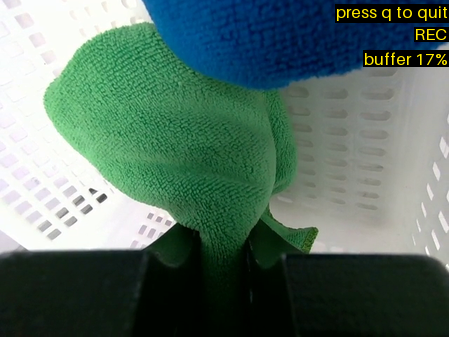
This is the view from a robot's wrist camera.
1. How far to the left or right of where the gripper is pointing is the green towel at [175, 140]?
Looks like 0.6 inches left.
